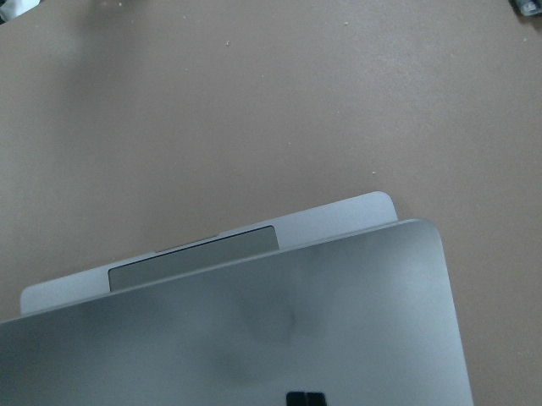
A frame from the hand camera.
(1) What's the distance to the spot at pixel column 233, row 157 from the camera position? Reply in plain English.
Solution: 33.8 cm from the camera.
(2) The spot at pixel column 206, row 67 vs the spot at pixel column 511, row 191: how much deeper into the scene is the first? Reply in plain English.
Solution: I'd say 8.7 cm.
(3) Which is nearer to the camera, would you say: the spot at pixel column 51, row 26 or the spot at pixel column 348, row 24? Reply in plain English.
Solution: The spot at pixel column 348, row 24.
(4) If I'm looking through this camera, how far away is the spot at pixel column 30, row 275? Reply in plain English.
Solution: Maybe 36.9 cm.
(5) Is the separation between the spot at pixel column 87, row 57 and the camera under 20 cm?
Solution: No.
